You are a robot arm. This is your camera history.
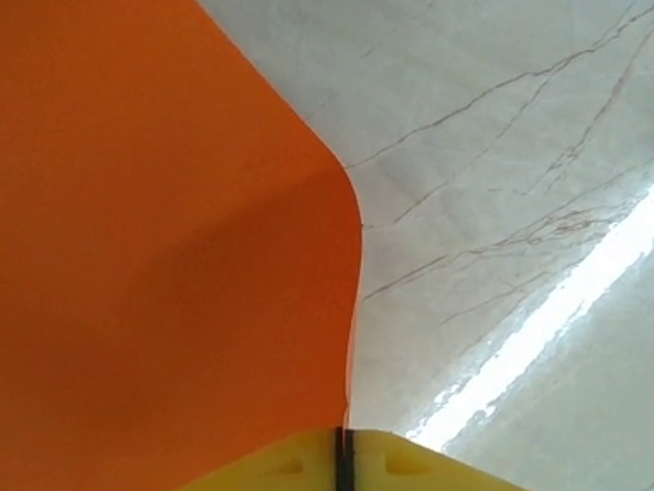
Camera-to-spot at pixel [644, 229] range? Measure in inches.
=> 5.0
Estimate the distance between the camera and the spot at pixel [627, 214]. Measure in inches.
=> 5.0
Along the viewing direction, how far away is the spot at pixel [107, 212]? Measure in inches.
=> 4.5
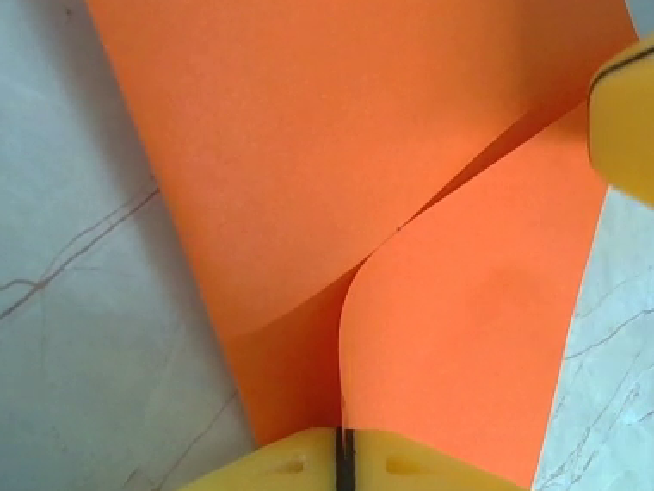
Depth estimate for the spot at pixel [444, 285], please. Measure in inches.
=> 4.0
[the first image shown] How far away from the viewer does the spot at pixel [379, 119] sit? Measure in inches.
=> 4.7
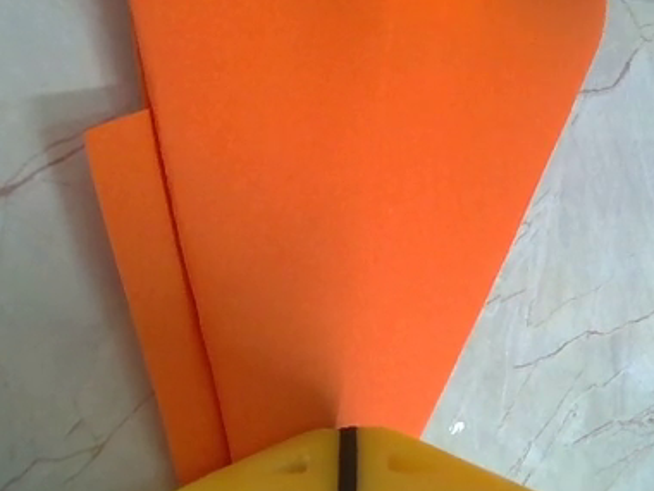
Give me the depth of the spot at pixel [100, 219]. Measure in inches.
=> 2.8
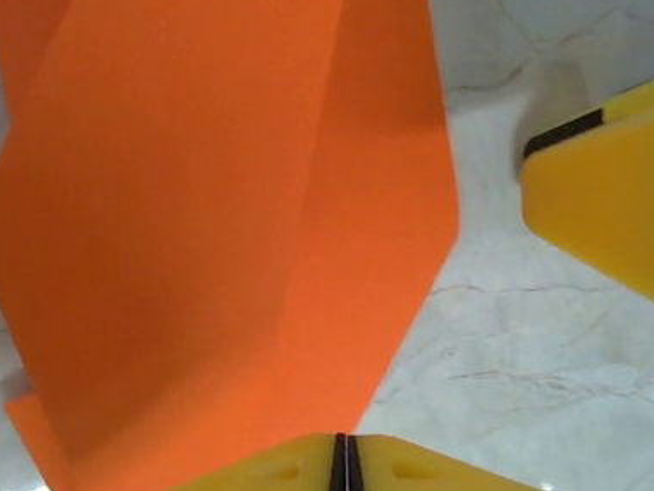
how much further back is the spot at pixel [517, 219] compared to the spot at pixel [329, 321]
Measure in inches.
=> 1.0
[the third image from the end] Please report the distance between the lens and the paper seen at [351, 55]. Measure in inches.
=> 3.4
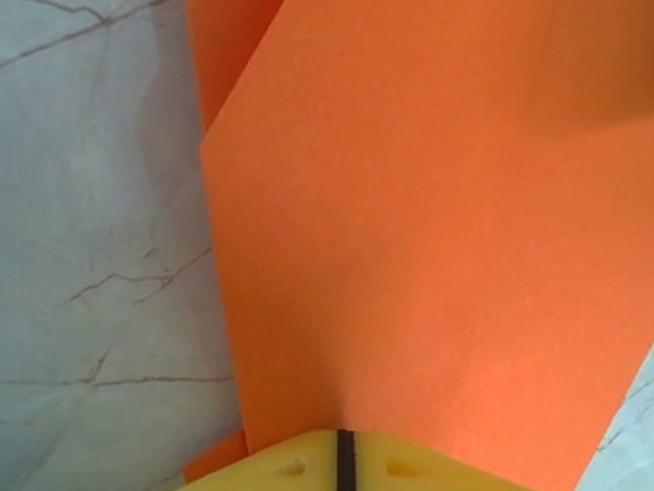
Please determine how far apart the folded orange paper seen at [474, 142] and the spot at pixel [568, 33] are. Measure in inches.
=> 0.9
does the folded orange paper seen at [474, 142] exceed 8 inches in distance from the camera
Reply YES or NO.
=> NO.
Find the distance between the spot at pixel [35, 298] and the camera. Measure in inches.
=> 2.9
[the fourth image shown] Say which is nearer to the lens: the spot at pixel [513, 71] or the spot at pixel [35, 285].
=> spot at pixel [35, 285]
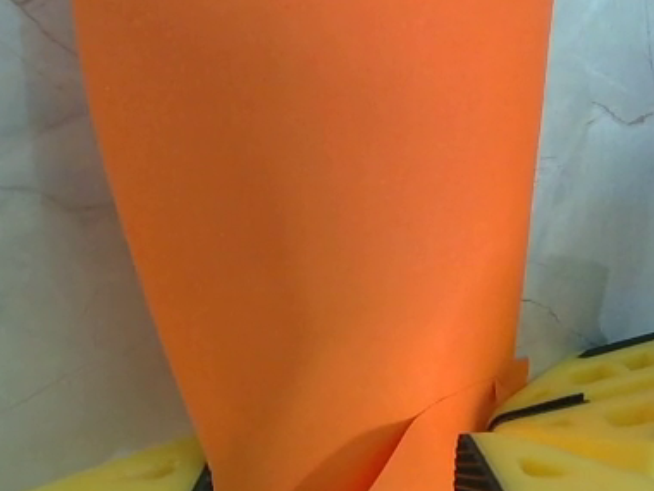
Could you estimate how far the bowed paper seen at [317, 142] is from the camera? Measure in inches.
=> 4.0
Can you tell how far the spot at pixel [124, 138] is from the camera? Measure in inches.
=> 3.5
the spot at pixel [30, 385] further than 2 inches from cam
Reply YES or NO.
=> YES.
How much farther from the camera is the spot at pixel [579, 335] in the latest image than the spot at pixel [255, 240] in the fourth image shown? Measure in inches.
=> 2.3
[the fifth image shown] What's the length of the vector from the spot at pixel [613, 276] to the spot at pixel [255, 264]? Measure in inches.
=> 2.6
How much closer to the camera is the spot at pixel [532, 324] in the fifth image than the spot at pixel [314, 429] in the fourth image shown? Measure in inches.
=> 2.1
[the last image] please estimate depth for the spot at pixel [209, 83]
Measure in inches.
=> 3.6
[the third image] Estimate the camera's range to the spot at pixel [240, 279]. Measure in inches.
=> 3.1
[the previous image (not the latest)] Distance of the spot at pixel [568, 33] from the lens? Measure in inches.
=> 3.8
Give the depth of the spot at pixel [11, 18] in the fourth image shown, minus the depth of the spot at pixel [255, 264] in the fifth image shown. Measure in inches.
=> 1.3
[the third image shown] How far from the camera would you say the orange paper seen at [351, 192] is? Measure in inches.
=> 3.5
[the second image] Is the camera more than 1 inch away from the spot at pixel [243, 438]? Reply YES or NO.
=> YES.
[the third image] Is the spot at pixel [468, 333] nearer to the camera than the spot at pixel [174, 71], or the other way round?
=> spot at pixel [174, 71]
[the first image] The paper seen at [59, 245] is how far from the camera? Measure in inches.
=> 4.6
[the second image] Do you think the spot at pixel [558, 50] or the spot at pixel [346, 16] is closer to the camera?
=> spot at pixel [346, 16]
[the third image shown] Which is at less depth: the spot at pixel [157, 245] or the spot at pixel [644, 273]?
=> spot at pixel [157, 245]
